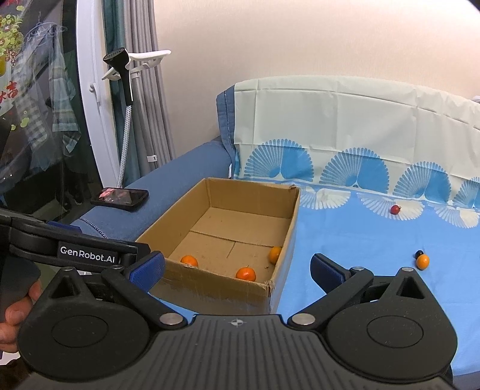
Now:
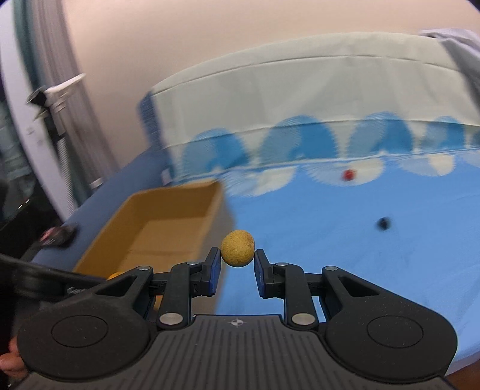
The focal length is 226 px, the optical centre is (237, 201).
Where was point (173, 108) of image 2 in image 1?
[252, 110]
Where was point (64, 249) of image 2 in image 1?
[129, 212]
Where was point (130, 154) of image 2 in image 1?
[187, 140]
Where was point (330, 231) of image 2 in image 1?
[376, 252]
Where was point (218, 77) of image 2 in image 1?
[301, 94]
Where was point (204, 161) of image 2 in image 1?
[269, 166]
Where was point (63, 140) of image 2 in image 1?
[130, 108]
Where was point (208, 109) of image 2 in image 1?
[285, 120]
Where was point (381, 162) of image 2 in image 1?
[421, 205]
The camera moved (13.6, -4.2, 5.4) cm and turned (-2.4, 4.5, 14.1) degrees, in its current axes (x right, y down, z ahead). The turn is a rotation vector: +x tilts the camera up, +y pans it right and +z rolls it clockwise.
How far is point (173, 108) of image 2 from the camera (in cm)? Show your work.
In image 1: (252, 110)
Lens distortion: too large to triangulate
Estimated depth ≈ 75.3 cm
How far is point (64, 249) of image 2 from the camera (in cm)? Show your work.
In image 1: (129, 212)
Lens distortion: too large to triangulate
Estimated depth ≈ 40.8 cm
